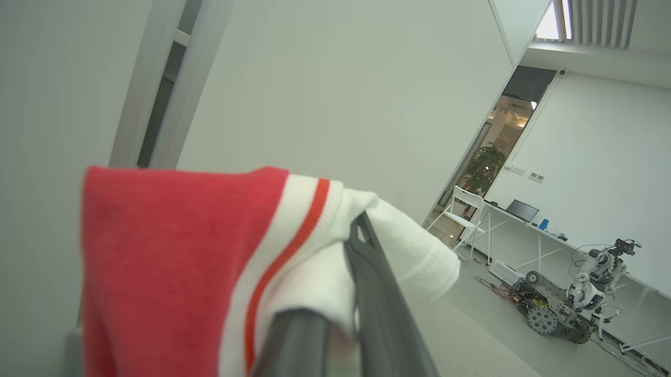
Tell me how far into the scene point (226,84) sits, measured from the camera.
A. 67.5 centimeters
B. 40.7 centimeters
B.
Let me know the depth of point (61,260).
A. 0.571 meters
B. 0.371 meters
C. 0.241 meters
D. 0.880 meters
B.
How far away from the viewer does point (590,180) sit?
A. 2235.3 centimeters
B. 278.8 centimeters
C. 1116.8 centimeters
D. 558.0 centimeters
B.
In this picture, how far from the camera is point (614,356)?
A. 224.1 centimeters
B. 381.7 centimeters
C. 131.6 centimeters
A.
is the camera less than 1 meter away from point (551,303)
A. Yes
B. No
B.
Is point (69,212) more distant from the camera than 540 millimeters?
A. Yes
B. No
B.
